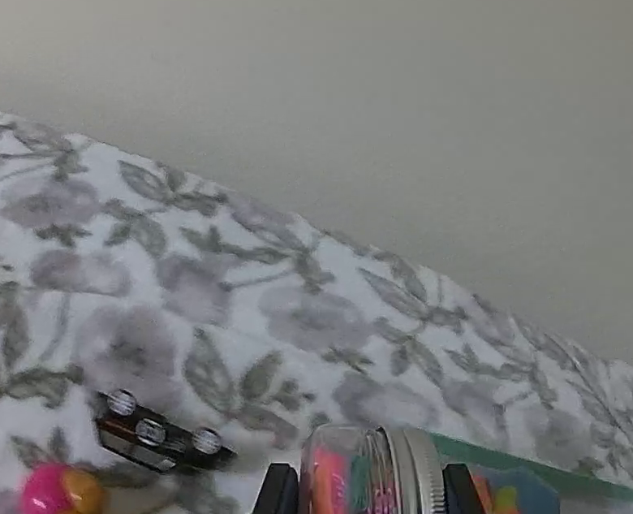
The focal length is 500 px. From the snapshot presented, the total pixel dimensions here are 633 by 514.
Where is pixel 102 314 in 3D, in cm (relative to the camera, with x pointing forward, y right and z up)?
(27.1, -12.5, -2.9)

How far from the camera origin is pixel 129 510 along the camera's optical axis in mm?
204

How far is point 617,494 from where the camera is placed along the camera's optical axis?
291mm

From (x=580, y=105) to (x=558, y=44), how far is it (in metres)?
0.06

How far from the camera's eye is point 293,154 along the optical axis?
0.41 m

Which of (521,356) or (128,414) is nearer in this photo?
(128,414)

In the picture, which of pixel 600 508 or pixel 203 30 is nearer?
pixel 600 508

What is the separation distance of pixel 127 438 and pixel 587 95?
0.40m

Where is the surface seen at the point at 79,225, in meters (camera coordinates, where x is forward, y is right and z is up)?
(0.325, -0.167, 0.028)

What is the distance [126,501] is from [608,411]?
1.349 ft

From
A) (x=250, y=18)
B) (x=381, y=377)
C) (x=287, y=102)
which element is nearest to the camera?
(x=381, y=377)

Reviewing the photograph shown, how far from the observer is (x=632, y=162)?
14.56 inches

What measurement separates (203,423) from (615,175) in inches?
15.09

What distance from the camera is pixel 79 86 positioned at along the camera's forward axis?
0.40 metres

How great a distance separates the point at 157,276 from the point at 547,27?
33.8cm

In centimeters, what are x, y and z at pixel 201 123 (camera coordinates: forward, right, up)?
(40.5, -9.7, 11.4)

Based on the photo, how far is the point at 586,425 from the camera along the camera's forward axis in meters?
0.36

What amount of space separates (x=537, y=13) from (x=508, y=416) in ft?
1.02

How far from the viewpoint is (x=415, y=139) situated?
1.294 feet

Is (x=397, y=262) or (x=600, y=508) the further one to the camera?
(x=397, y=262)

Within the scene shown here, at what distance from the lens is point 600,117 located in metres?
0.36

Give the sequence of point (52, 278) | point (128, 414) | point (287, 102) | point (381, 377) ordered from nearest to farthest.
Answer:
1. point (128, 414)
2. point (52, 278)
3. point (381, 377)
4. point (287, 102)

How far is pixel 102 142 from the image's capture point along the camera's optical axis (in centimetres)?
41.4
